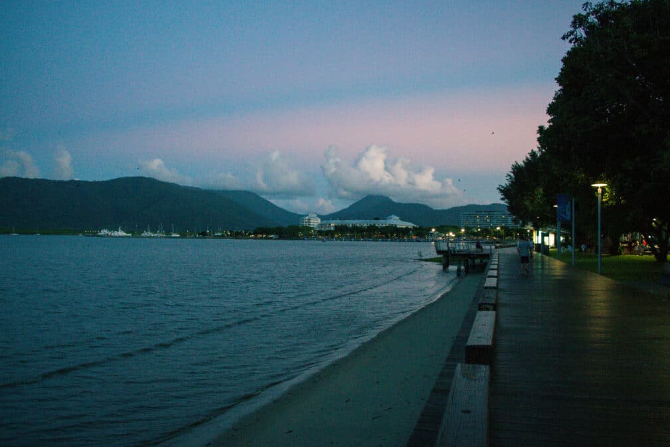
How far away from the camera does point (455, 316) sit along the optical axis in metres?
18.5

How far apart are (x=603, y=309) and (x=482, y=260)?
42.8 m

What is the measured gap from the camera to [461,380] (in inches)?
231

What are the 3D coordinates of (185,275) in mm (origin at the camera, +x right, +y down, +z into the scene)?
(-11396, 4008, 43358)

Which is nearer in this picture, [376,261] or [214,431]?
[214,431]

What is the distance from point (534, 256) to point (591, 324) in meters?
44.0

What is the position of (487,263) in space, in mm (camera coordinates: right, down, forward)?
(13122, 3428, 48520)

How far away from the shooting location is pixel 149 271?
4878 centimetres

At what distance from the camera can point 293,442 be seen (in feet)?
21.4

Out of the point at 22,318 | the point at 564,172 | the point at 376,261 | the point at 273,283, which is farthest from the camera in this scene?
the point at 376,261

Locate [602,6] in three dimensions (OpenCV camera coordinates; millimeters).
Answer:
(10838, -8790, 22798)

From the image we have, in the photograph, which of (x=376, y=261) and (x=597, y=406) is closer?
(x=597, y=406)

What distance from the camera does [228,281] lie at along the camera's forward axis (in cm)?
3756

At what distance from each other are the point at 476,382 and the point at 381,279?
34644mm

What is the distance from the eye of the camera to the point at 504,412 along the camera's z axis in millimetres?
5544

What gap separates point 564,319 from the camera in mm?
12005

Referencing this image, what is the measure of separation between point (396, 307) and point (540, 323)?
40.9 feet

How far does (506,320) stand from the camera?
465 inches

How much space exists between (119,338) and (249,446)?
10899 millimetres

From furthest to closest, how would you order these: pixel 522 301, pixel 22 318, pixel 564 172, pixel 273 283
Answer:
pixel 273 283 → pixel 564 172 → pixel 22 318 → pixel 522 301

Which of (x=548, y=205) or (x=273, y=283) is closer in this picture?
(x=273, y=283)

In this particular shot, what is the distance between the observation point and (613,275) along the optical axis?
26.5 m

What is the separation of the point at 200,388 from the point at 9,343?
7986 mm
